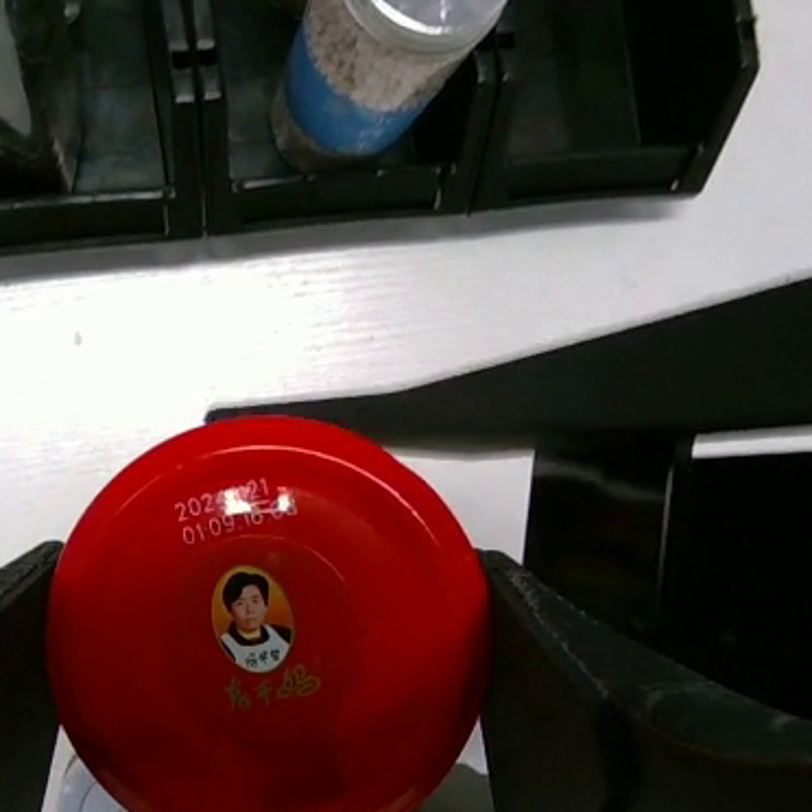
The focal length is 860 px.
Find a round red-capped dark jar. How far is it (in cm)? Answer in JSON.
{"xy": [269, 599], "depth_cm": 12.4}
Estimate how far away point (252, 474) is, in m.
0.12
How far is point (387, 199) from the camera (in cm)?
37.7
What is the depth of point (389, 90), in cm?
30.2
